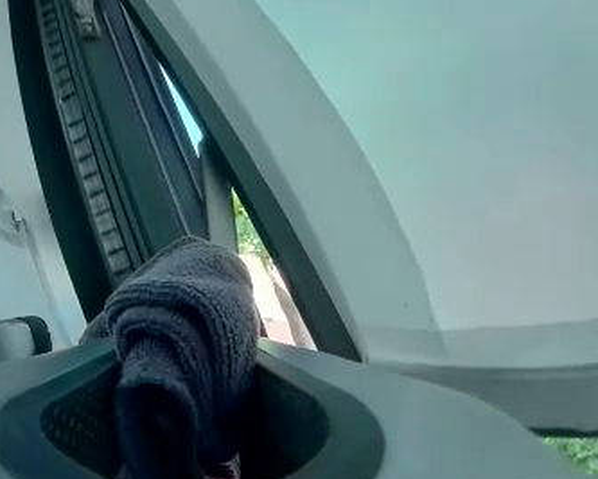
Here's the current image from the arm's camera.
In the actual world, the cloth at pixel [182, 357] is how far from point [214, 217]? 16.8 cm.
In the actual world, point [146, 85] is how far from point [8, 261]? 349.7 cm.
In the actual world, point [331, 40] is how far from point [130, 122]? 17.8 cm.
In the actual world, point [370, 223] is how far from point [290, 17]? 18.2 cm.
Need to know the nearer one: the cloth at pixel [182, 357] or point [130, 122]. The cloth at pixel [182, 357].
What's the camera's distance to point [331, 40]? 18.1 cm.
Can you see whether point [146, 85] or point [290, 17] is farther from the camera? Point [146, 85].
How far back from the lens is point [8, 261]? 189.1 cm.
